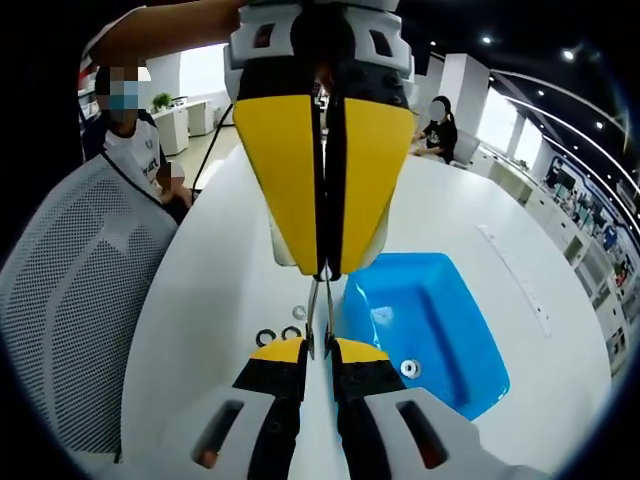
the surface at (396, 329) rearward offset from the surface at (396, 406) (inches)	5.4
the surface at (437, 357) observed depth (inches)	6.5
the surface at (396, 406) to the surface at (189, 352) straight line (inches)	6.9
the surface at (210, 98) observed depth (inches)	120.2
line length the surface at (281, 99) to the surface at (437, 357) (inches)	9.0
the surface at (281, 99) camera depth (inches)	1.8
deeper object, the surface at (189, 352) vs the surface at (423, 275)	surface at (423, 275)
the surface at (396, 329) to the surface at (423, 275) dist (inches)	2.8
